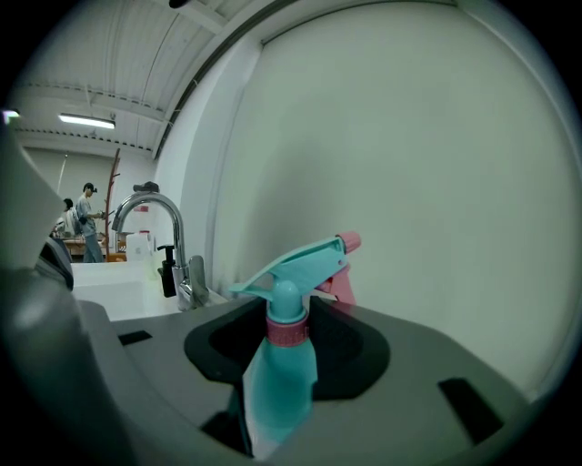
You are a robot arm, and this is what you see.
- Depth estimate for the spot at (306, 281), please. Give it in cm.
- 9.2 centimetres
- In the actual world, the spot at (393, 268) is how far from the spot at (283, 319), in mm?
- 236 millimetres
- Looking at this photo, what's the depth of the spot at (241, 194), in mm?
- 458 millimetres
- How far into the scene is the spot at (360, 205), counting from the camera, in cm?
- 25.7 centimetres
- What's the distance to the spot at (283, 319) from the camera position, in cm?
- 8.6 centimetres
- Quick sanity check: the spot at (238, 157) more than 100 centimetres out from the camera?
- No
